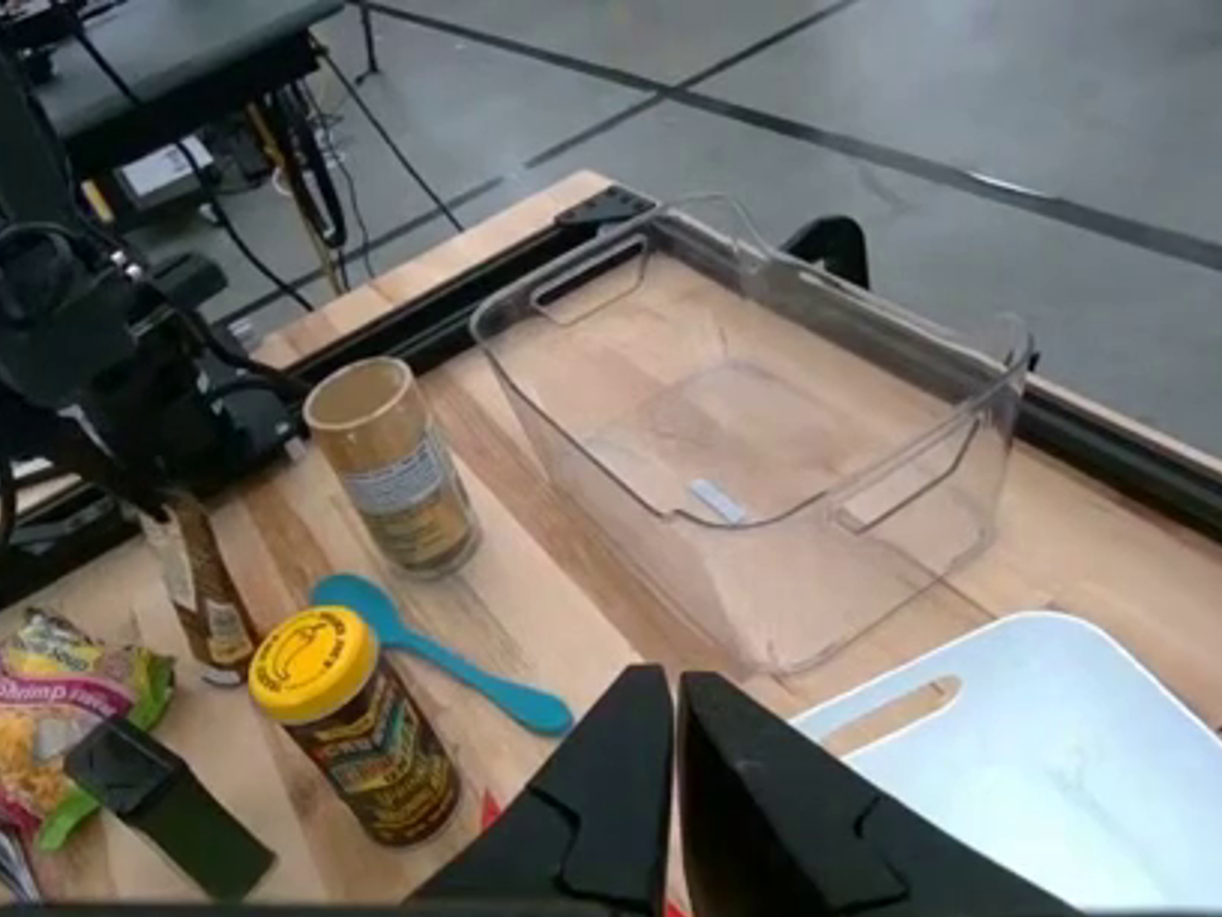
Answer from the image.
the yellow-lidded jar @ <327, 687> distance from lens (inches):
14.1
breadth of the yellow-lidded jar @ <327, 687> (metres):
0.045
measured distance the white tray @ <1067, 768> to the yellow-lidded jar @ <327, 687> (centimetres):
27.5
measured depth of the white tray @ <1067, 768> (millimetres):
360
